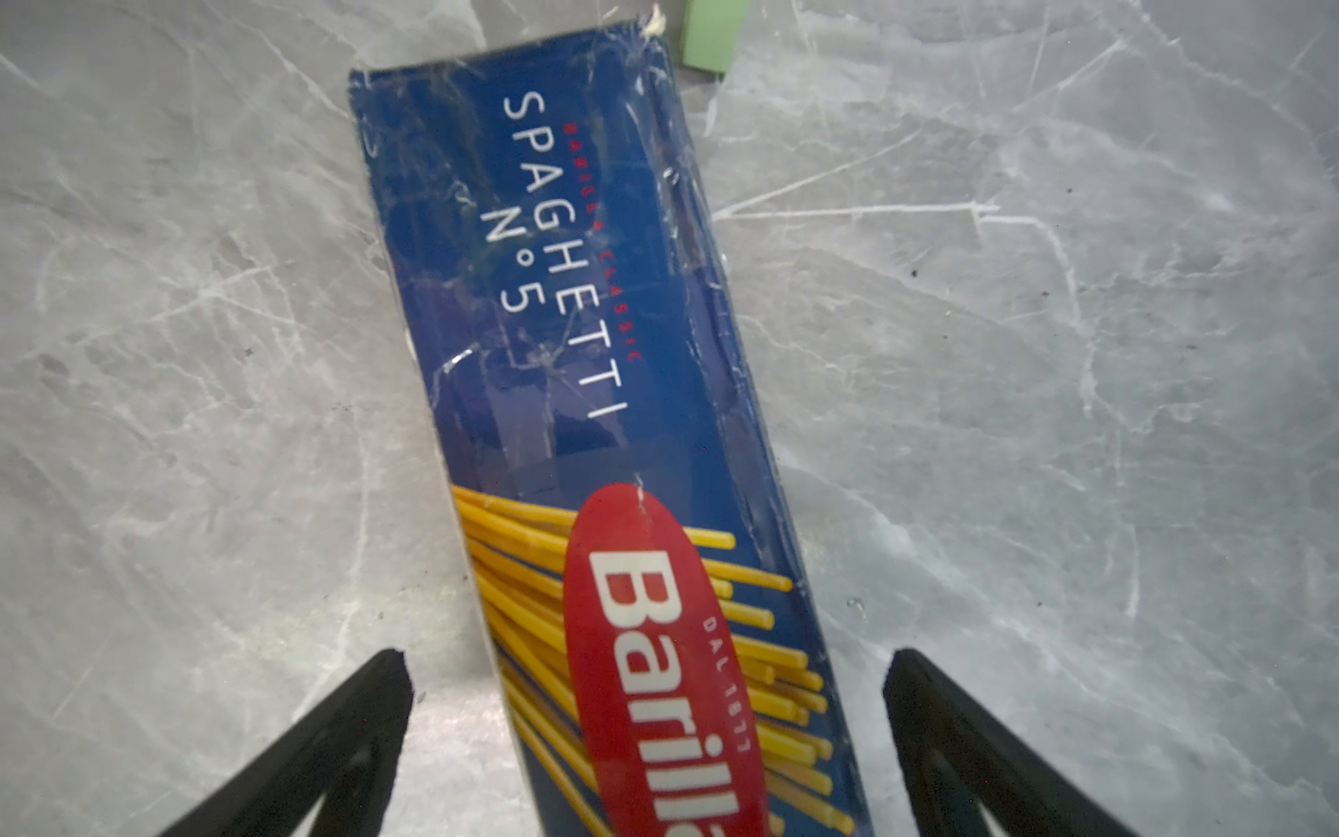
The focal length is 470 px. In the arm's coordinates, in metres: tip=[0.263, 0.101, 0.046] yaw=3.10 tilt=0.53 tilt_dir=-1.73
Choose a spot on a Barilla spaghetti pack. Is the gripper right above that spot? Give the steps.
Barilla spaghetti pack: at (667, 675)
Where the gripper would land: (648, 673)
Offset right in the image ≈ 0.003 m
Offset up in the image ≈ 0.001 m
Image right, in the arm's axes = (cos(yaw), sin(yaw)) = (cos(3.10), sin(3.10)) = (-0.999, 0.042)
Image up, in the arm's axes = (-sin(yaw), cos(yaw)) = (-0.042, -0.999)
Move = offset right × image right + offset up × image up = 0.003 × (-0.999, 0.042) + 0.001 × (-0.042, -0.999) = (-0.003, -0.001) m
Target = tip + move = (0.263, 0.101) + (-0.003, -0.001) = (0.260, 0.100) m
Length of the move = √((-0.003)² + (-0.001)²) = 0.003 m
Lined up (within 0.02 m)? 0.003 < 0.02, so yes
